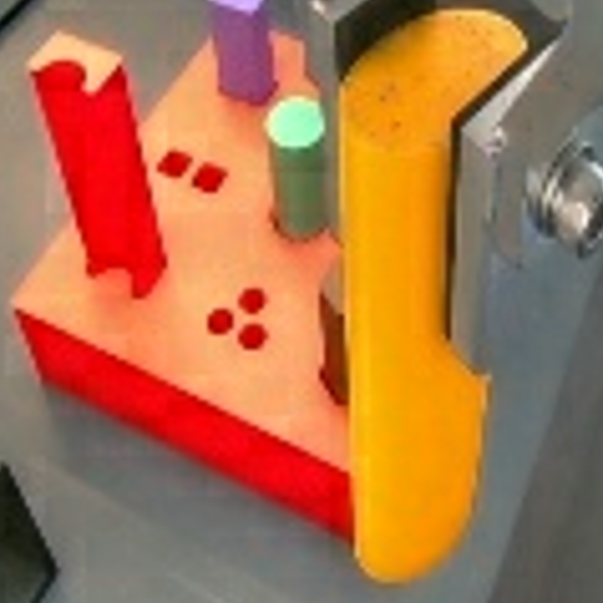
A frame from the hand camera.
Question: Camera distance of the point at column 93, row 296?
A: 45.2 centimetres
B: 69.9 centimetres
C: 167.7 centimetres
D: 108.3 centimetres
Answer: A

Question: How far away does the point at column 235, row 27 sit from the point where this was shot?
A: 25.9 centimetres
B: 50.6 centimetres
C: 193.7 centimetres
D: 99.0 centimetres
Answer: B

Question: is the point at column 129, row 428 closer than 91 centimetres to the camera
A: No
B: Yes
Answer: B

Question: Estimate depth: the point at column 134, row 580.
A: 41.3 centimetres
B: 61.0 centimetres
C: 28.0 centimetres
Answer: A

